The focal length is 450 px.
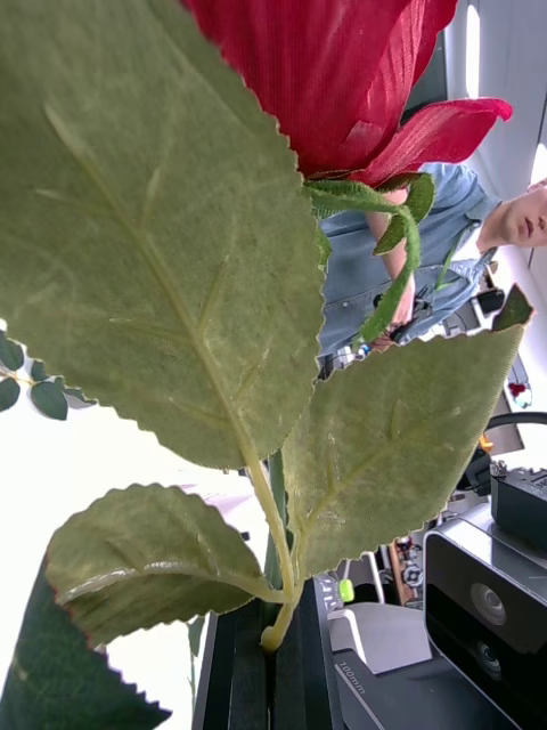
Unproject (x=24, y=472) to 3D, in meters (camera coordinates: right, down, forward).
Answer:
(-0.256, 0.112, 0.460)

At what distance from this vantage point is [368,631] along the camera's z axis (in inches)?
66.92

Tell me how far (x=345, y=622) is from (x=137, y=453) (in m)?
1.25

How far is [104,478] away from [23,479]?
119 millimetres

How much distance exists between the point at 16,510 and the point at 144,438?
0.765ft

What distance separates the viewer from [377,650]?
1.59 meters

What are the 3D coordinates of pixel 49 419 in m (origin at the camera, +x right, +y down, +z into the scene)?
(-0.254, 0.062, 0.511)

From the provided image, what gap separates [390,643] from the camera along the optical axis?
1626 millimetres

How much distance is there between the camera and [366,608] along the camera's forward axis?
72.57 inches

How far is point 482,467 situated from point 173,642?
0.62 metres

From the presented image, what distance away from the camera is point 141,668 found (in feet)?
1.70

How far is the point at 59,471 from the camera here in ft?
1.65

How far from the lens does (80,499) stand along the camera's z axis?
0.52 meters

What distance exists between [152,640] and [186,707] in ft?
0.36

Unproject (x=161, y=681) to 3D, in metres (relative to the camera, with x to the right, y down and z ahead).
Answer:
(-0.134, 0.386, 0.539)

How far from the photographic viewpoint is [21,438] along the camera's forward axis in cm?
46.9

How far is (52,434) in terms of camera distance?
50.9cm
